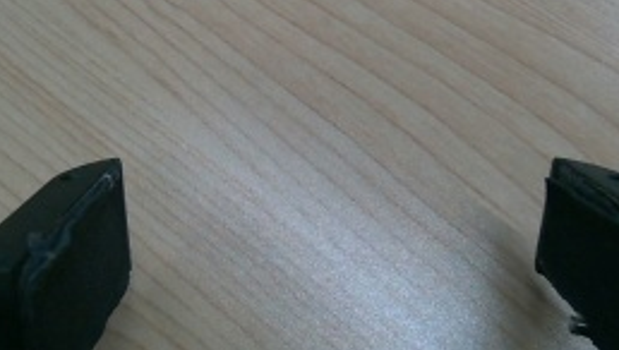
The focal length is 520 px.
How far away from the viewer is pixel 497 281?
10.8cm

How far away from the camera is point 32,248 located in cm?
6.2

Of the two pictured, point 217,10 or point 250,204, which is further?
point 217,10

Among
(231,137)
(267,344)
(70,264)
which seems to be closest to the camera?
(70,264)

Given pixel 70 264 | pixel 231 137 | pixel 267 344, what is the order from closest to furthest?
pixel 70 264 < pixel 267 344 < pixel 231 137

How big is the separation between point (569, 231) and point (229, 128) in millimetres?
75

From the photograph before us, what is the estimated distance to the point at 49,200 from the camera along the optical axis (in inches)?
2.87

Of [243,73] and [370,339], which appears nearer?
[370,339]

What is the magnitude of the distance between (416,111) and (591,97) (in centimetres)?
4.3

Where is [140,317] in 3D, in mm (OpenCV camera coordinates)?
(-34, 29, 105)

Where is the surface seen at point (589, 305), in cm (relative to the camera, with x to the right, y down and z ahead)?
(4.2, 2.0, 8.1)

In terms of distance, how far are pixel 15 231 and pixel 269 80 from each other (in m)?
0.078

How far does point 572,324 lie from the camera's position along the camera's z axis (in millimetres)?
104

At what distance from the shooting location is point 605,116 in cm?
12.6

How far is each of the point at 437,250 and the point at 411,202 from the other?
1.2 cm

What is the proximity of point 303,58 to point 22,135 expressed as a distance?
72mm

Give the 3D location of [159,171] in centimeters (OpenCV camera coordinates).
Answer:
(-3.5, -0.1, 11.9)

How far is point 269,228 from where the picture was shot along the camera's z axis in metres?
0.113

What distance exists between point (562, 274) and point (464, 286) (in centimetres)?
2.4

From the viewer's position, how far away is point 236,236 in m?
0.112

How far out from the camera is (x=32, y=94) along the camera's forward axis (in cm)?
12.9

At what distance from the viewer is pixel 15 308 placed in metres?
0.058

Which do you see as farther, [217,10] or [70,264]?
[217,10]
